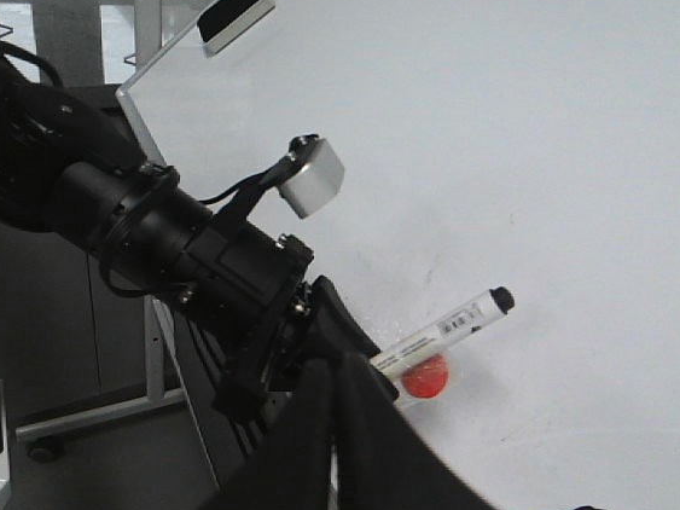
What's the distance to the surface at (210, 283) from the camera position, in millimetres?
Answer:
~303 millimetres.
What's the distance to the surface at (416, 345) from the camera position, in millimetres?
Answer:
~327 millimetres.
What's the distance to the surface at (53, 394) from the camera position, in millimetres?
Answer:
~1287 millimetres.
